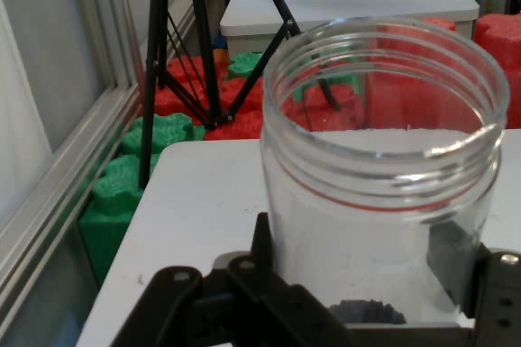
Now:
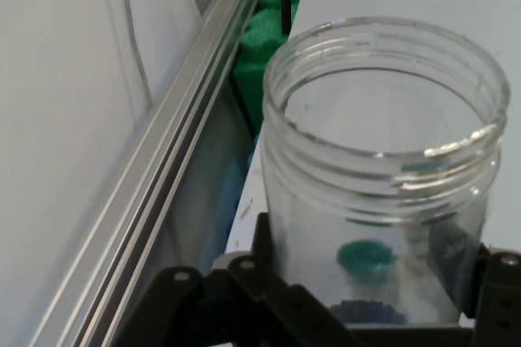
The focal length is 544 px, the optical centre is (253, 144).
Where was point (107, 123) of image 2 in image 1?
out of view
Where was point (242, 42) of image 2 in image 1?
[94, 190]
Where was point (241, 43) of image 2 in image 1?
[92, 190]
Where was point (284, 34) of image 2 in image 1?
[140, 188]
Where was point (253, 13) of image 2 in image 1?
[112, 158]
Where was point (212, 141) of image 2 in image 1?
[43, 296]
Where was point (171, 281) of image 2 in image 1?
on the gripper
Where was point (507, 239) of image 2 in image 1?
out of view
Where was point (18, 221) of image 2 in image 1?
out of view
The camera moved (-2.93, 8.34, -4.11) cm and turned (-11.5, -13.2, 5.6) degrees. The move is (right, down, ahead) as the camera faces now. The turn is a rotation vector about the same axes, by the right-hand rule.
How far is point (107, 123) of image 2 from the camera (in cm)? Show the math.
In image 1: out of view, so can't triangulate
Depth by eye ≈ 70.1 cm
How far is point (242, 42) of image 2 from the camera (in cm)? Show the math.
In image 1: (94, 190)
Lens distortion: small
Without the rotation = (94, 190) rotated by (11.5, 13.2, -5.6) degrees = (223, 89)
Parallax in y = 89 - 42 = 47 px
Pixels from centre = 89 - 144 = -55 px
Depth = (focal length * move down - pixels from centre * move ahead) / parallax = (544 * 8.34 - (-55) * (-4.11)) / 47 = (4536.96 - 226.05) / 47 = 4310.91 / 47 = 91.7 cm
